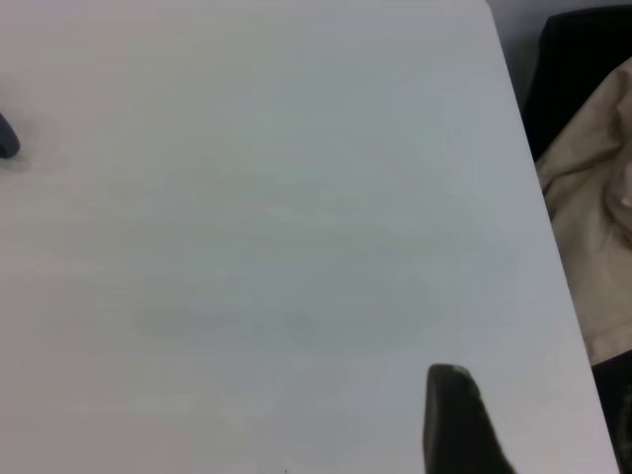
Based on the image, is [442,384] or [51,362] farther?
[51,362]

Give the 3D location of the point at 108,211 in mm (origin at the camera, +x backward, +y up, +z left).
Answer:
(-544, 27, 182)

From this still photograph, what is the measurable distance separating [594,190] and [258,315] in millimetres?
461

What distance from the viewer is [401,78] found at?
0.66m

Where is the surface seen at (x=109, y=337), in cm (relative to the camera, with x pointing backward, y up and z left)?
(-48.7, -7.7, 16.2)

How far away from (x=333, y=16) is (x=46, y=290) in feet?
1.43

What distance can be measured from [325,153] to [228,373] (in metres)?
0.24

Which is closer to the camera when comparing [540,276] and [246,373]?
[246,373]

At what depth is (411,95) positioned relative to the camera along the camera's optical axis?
64.5 centimetres

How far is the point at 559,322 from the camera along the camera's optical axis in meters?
0.52

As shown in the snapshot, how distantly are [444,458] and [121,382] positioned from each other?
0.42m

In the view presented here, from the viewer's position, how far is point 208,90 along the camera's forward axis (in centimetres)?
62.6

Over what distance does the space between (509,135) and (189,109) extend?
0.33 m

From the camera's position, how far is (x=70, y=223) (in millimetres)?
536

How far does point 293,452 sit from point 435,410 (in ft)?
1.22

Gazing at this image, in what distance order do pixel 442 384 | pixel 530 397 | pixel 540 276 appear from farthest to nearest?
pixel 540 276 > pixel 530 397 > pixel 442 384

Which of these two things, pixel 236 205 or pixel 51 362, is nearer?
pixel 51 362

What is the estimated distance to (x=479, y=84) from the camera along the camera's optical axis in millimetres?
660

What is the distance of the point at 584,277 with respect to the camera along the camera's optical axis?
68.0 cm

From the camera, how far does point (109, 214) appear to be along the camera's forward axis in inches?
21.39

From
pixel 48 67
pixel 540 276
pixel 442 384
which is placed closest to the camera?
pixel 442 384

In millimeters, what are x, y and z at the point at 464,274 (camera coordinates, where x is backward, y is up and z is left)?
(-540, -29, -138)

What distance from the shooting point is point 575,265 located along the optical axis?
0.69 meters
